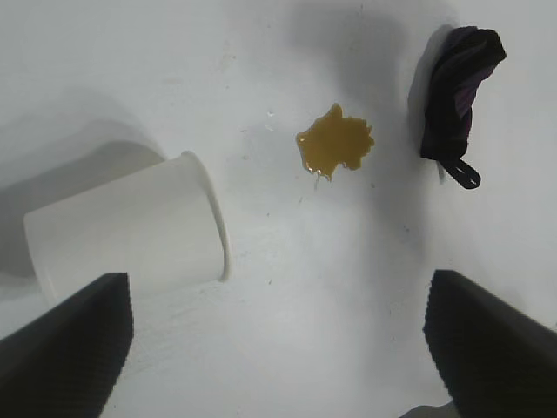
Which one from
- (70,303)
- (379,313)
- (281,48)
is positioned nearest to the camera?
(70,303)

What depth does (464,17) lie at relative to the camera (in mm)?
380

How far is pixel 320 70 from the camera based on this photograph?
1.018ft

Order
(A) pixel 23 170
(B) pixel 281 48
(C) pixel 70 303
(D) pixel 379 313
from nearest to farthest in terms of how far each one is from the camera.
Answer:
(C) pixel 70 303
(A) pixel 23 170
(B) pixel 281 48
(D) pixel 379 313

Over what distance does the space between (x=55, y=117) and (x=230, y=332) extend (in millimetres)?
178

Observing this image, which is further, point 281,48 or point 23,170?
point 281,48

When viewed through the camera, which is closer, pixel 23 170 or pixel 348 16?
pixel 23 170

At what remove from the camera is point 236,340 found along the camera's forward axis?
319 millimetres

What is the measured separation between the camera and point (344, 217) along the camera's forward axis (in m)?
0.35

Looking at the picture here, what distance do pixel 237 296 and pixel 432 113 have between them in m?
0.21

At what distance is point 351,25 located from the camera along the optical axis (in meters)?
0.32

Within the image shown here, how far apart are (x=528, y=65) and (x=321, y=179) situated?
27.0cm

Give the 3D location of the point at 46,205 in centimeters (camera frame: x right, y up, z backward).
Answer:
(-12.4, -0.5, -23.6)

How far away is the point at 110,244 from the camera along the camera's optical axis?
0.20 meters

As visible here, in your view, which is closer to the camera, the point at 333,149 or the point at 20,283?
the point at 20,283

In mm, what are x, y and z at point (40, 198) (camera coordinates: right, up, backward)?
(-126, -1, -234)

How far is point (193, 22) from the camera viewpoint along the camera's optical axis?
256mm

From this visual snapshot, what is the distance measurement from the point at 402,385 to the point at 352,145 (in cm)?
24.8

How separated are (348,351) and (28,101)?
302 millimetres

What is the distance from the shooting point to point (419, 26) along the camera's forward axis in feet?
1.16

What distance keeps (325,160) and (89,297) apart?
0.24 metres

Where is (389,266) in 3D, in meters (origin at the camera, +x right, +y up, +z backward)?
(0.092, -0.061, -0.391)

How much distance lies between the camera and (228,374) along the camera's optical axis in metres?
0.32
